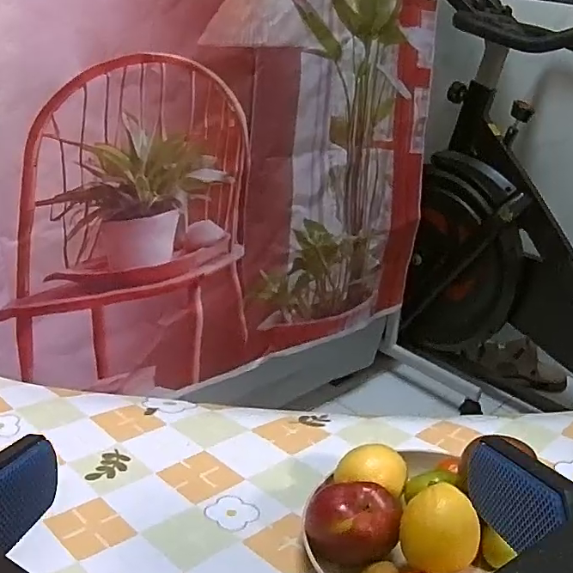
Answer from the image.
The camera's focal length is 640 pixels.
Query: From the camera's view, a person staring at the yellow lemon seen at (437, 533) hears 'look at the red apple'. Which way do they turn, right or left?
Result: left
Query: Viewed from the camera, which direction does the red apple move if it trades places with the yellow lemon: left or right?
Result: right
